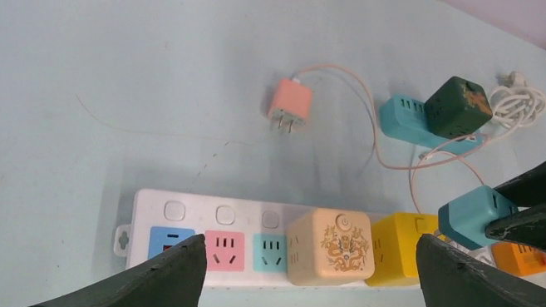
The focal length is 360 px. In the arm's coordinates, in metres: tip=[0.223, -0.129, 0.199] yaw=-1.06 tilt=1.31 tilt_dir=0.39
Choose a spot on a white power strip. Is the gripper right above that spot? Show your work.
White power strip: pixel (242, 225)
Spot straight below the gripper: (215, 304)
Gap right in the picture ~ 0.011 m
Gap up in the picture ~ 0.064 m
Picture right, in the arm's axes = (cos(yaw), sin(yaw)) = (cos(-1.06), sin(-1.06)) = (0.489, -0.872)
Picture up, in the arm's axes = (-sin(yaw), cos(yaw)) = (0.872, 0.489)
Move = gap right * picture right + gap up * picture up = 0.011 * (0.489, -0.872) + 0.064 * (0.872, 0.489) = (0.061, 0.022) m
Goal = tip + move = (0.223, -0.129) + (0.061, 0.022) = (0.284, -0.107) m
Length of the move = sqrt(0.061**2 + 0.022**2) = 0.065 m
Lined up (within 0.02 m)? 0.065 >= 0.02, so no
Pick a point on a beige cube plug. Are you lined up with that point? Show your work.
Beige cube plug: pixel (330, 254)
Spot straight below the gripper: (215, 304)
Gap right in the picture ~ 0.067 m
Gap up in the picture ~ 0.030 m
Picture right, in the arm's axes = (cos(yaw), sin(yaw)) = (cos(-1.06), sin(-1.06)) = (0.489, -0.872)
Picture up, in the arm's axes = (-sin(yaw), cos(yaw)) = (0.872, 0.489)
Move = gap right * picture right + gap up * picture up = 0.067 * (0.489, -0.872) + 0.030 * (0.872, 0.489) = (0.059, -0.044) m
Goal = tip + move = (0.223, -0.129) + (0.059, -0.044) = (0.282, -0.173) m
Length of the move = sqrt(0.059**2 + (-0.044)**2) = 0.074 m
Lined up (within 0.02 m)? 0.074 >= 0.02, so no
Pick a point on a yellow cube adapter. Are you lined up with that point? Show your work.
Yellow cube adapter: pixel (398, 230)
Spot straight below the gripper: (215, 304)
Gap right in the picture ~ 0.135 m
Gap up in the picture ~ 0.059 m
Picture right, in the arm's axes = (cos(yaw), sin(yaw)) = (cos(-1.06), sin(-1.06)) = (0.489, -0.872)
Picture up, in the arm's axes = (-sin(yaw), cos(yaw)) = (0.872, 0.489)
Move = gap right * picture right + gap up * picture up = 0.135 * (0.489, -0.872) + 0.059 * (0.872, 0.489) = (0.117, -0.089) m
Goal = tip + move = (0.223, -0.129) + (0.117, -0.089) = (0.340, -0.218) m
Length of the move = sqrt(0.117**2 + (-0.089)**2) = 0.147 m
Lined up (within 0.02 m)? 0.147 >= 0.02, so no
